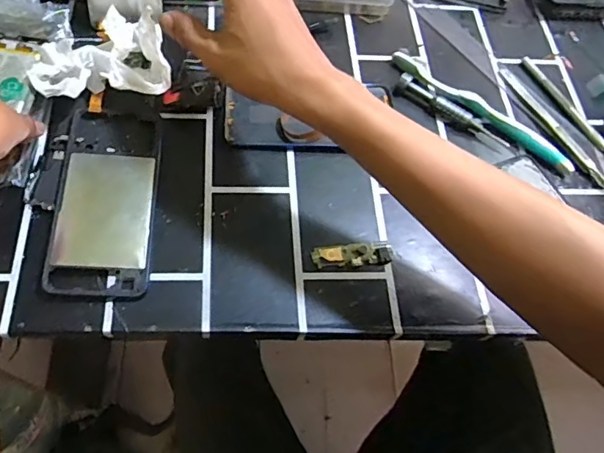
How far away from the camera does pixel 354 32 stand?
0.511 m

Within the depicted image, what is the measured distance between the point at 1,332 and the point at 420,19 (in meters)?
0.481

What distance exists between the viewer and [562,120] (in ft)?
1.619

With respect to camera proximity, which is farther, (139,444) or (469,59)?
(139,444)

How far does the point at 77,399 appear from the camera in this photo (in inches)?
38.18

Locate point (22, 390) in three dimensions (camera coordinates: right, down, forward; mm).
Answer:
(-434, 255, 765)

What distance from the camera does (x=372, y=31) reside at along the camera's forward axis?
0.520 metres

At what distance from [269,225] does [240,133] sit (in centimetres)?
9.1

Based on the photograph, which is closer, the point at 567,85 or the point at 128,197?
the point at 128,197

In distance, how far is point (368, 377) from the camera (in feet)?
3.727

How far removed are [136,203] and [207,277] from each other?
0.270 feet

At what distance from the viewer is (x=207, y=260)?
38.8 cm

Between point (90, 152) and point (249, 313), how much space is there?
183 mm

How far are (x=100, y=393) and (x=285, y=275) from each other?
78.0 centimetres

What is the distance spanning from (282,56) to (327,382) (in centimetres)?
93.7

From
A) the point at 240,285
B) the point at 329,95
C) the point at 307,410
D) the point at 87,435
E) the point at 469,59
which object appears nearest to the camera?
the point at 329,95

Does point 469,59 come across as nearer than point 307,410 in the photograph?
Yes

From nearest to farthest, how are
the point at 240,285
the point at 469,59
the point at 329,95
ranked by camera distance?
the point at 329,95
the point at 240,285
the point at 469,59

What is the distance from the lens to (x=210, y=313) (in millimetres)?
371

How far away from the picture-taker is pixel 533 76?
51.3cm

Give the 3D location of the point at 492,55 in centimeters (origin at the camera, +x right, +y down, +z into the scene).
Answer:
(19.0, -17.3, 52.4)

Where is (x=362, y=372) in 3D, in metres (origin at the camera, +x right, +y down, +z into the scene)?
(0.128, 0.314, 1.138)

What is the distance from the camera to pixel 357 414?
1116mm
